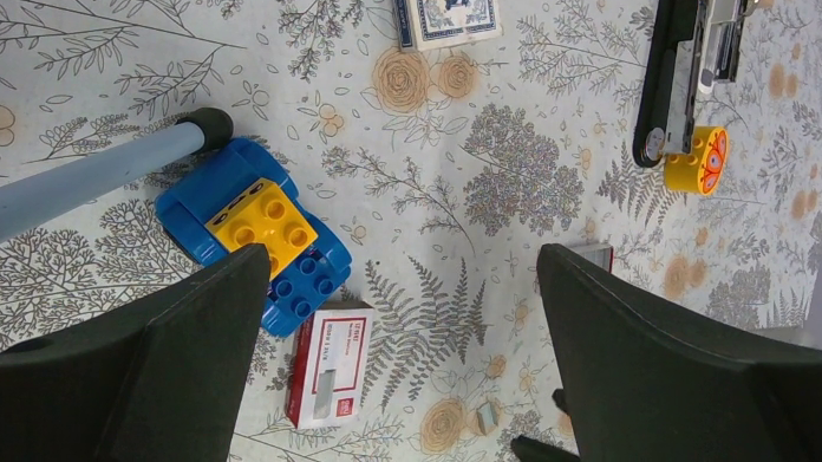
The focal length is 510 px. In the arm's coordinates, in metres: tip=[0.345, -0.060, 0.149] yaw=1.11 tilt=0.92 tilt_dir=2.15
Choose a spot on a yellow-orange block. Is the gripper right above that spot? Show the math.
Yellow-orange block: pixel (259, 219)
Going straight down, the gripper lands at: (303, 209)
Offset right in the picture ~ -0.019 m
Offset up in the picture ~ -0.003 m
Picture right, in the arm's axes = (cos(yaw), sin(yaw)) = (cos(1.11), sin(1.11)) = (0.445, 0.896)
Picture up, in the arm's axes = (-sin(yaw), cos(yaw)) = (-0.896, 0.445)
Move = offset right * picture right + offset up * picture up = -0.019 * (0.445, 0.896) + (-0.003) * (-0.896, 0.445) = (-0.006, -0.018) m
New position = tip + move = (0.345, -0.060) + (-0.006, -0.018) = (0.339, -0.078) m
Distance to move = sqrt((-0.006)**2 + (-0.018)**2) = 0.019 m
Lined up (within 0.02 m)? 0.019 < 0.02, so yes
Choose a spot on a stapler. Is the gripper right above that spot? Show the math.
Stapler: pixel (708, 4)
Going straight down, the gripper lands at: (303, 209)
Offset right in the picture ~ 0.368 m
Offset up in the picture ~ 0.139 m
Picture right, in the arm's axes = (cos(yaw), sin(yaw)) = (cos(1.11), sin(1.11)) = (0.445, 0.896)
Picture up, in the arm's axes = (-sin(yaw), cos(yaw)) = (-0.896, 0.445)
Move = offset right * picture right + offset up * picture up = 0.368 * (0.445, 0.896) + 0.139 * (-0.896, 0.445) = (0.039, 0.392) m
New position = tip + move = (0.345, -0.060) + (0.039, 0.392) = (0.384, 0.332) m
Distance to move = sqrt(0.039**2 + 0.392**2) = 0.394 m
Lined up (within 0.02 m)? 0.394 >= 0.02, so no
